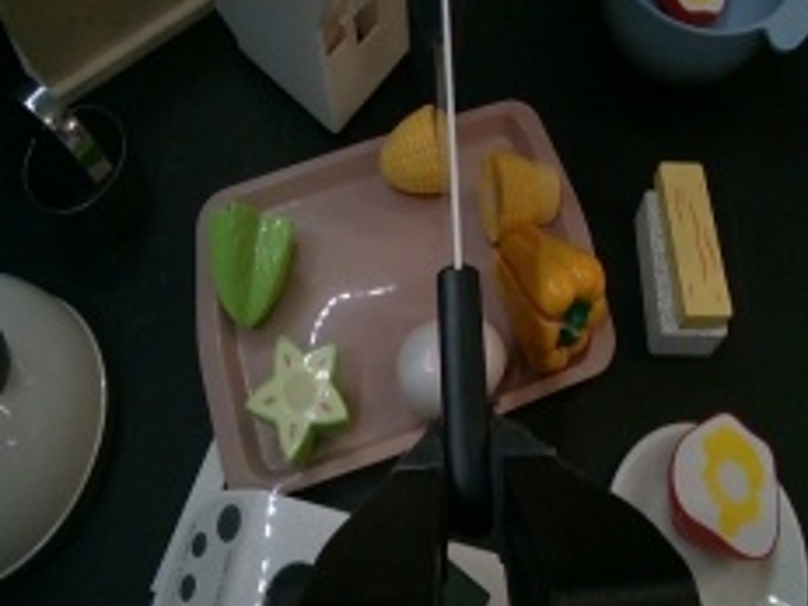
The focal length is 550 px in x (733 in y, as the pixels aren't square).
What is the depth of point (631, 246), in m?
0.29
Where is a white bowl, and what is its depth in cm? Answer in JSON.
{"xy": [29, 436], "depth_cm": 22.7}
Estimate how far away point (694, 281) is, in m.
0.26
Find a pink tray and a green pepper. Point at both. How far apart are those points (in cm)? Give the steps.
Pink tray: at (351, 190), depth ≈ 29.7 cm
Green pepper: at (250, 260), depth ≈ 26.5 cm
Difference across the image ≈ 5.5 cm
Depth difference = 29.7 − 26.5 = 3.2 cm
Total distance = √(difference across the image² + depth difference²) = √(5.5² + 3.2²) = 6.4 cm
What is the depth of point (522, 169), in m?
0.27
